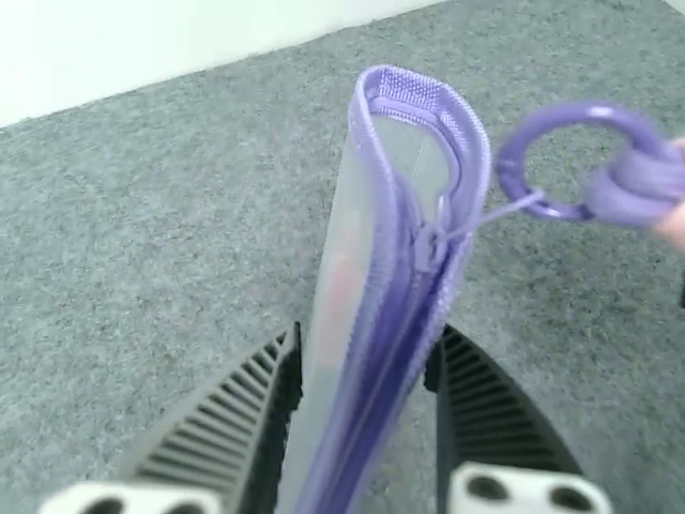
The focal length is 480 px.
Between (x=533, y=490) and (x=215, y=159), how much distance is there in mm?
393

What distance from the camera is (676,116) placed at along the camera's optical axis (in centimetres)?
48.3

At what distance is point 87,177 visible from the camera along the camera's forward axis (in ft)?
1.311

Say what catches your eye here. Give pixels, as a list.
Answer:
- purple ring (567, 161)
- pouch (369, 269)
- slider (428, 241)

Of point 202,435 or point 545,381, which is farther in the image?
point 545,381

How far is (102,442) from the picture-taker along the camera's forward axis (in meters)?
0.294

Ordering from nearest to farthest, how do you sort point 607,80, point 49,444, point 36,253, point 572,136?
point 49,444 < point 36,253 < point 572,136 < point 607,80

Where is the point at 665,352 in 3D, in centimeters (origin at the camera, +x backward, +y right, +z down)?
(-34.6, 23.1, 6.7)

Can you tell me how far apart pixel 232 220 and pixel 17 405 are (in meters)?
0.188

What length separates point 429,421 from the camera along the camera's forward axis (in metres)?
0.312

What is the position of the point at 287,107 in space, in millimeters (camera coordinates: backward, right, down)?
(-458, -51, -143)

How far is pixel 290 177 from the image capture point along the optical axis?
16.27 inches

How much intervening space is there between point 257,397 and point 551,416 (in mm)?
283

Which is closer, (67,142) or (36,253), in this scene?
(36,253)

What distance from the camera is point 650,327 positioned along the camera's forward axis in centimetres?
35.6

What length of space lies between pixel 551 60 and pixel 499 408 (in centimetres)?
53.1

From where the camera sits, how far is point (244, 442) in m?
0.082

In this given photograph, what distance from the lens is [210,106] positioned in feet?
1.484
